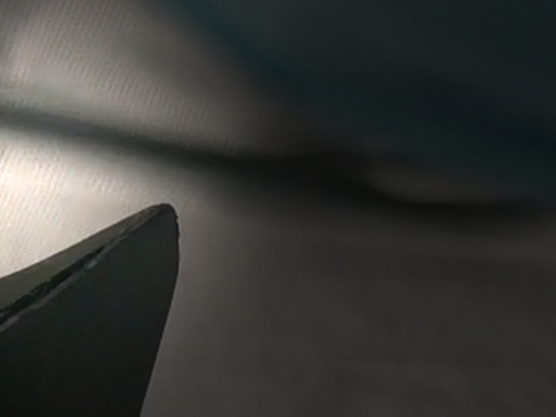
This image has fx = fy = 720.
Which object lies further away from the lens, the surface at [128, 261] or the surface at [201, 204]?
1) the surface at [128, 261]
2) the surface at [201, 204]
2
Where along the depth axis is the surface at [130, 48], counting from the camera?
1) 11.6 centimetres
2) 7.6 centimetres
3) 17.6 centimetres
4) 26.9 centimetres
3
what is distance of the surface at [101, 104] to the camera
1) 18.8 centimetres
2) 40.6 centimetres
1
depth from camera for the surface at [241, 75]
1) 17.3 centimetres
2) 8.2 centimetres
1
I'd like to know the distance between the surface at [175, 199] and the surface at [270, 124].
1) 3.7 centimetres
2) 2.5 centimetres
1
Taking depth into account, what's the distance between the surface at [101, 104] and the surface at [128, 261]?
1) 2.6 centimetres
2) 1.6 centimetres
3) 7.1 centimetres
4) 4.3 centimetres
3
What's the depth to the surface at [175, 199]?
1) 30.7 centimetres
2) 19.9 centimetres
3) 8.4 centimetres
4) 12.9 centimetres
2
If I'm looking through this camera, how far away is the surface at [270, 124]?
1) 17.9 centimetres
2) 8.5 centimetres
1
